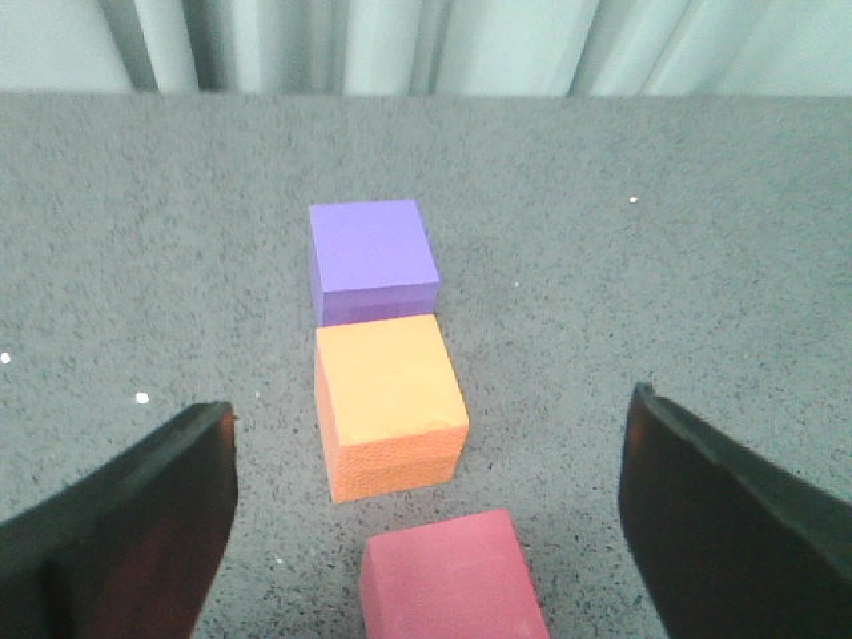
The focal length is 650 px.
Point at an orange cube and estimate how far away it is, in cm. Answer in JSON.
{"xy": [392, 412], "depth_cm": 28.3}
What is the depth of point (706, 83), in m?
0.599
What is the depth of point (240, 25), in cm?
48.3
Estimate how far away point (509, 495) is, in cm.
33.0
